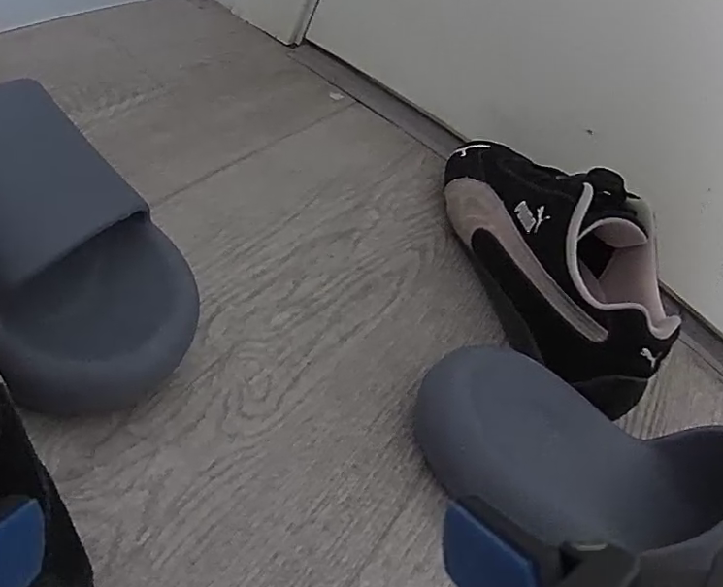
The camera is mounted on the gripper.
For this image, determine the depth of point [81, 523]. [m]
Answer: 0.24 m
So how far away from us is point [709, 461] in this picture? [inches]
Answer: 13 in
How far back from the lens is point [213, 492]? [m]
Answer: 0.27 m
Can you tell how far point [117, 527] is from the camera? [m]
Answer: 0.24 m
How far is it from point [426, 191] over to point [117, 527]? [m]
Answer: 0.35 m
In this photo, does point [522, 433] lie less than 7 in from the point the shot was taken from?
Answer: no
